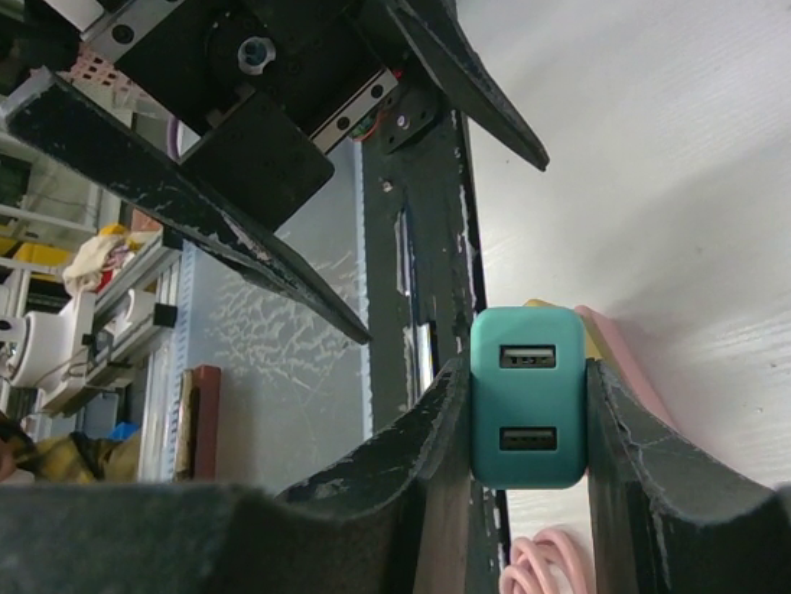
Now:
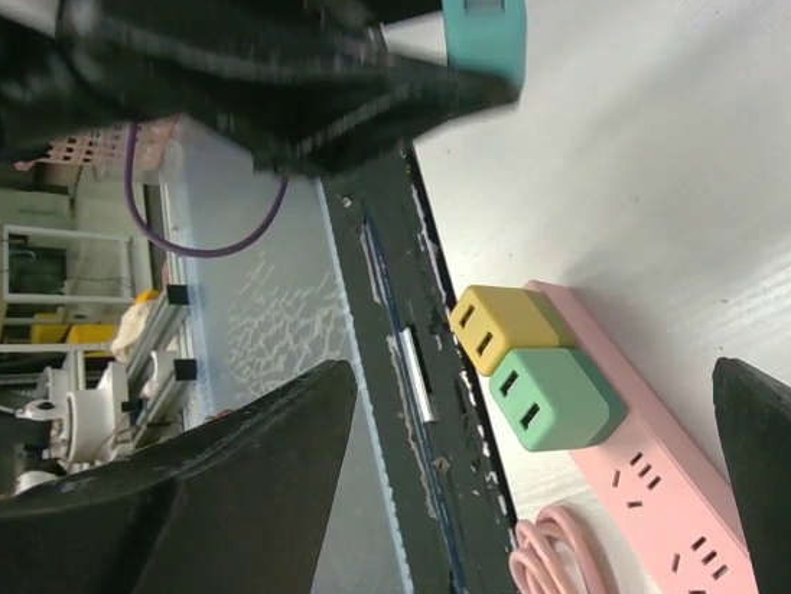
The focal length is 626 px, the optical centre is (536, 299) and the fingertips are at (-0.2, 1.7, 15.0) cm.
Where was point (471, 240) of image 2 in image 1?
[512, 254]
